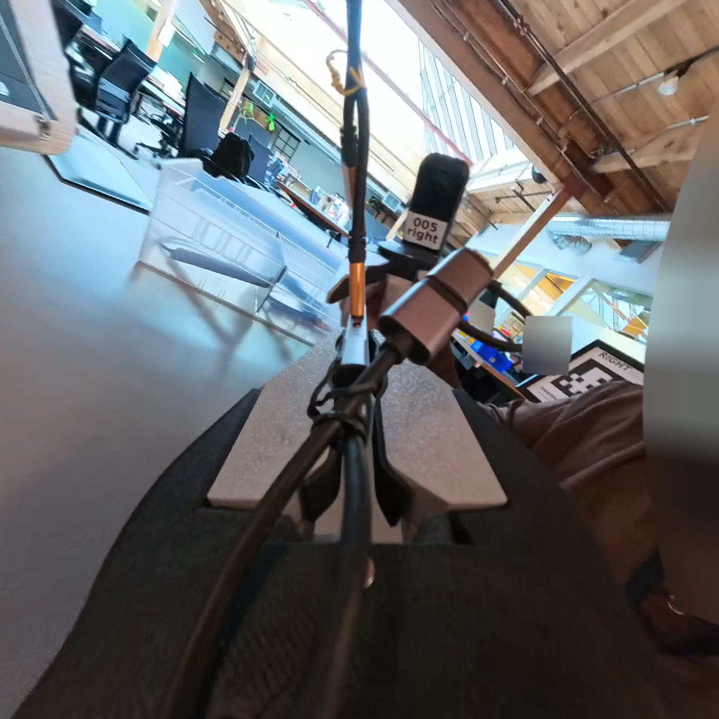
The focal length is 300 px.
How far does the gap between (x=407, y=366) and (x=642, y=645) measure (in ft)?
0.26

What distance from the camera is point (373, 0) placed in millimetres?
3708

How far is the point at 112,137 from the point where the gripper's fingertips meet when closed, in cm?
480.0

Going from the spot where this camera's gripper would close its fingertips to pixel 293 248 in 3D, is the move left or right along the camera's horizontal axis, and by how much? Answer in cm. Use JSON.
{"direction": "left", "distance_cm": 7.6}

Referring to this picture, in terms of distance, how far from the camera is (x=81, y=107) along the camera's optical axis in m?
2.81

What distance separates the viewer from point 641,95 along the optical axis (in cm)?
287.5

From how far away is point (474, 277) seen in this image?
89 millimetres

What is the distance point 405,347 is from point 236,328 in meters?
0.30

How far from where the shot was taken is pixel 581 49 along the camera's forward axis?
2697mm

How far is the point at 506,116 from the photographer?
360.2 centimetres

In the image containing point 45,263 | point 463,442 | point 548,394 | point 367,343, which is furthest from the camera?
point 548,394

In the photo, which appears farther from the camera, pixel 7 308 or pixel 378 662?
pixel 7 308

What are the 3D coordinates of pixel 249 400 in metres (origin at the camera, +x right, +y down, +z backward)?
(-0.033, 0.012, -0.090)

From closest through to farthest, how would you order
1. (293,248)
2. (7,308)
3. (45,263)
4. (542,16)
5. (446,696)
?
(446,696)
(7,308)
(45,263)
(293,248)
(542,16)

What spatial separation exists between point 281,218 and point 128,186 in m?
0.23

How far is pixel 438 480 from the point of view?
68 millimetres

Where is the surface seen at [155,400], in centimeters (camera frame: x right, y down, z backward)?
(-13.4, 2.7, -19.8)

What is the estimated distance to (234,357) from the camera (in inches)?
11.48

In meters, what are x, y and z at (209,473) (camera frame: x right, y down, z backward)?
(-0.035, 0.026, -0.070)

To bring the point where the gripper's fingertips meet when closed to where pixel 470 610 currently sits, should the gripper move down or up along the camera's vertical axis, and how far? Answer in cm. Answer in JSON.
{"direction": "down", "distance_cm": 5.2}

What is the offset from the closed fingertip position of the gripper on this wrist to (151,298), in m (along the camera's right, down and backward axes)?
(-0.196, -0.043, -0.131)

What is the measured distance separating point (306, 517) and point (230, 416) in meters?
0.04

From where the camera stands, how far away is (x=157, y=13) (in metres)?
4.88

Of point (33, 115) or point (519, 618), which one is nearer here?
point (519, 618)

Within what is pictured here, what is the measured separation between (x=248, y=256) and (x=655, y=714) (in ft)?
1.24

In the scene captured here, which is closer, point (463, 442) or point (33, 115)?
point (463, 442)

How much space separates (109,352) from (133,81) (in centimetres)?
412.9
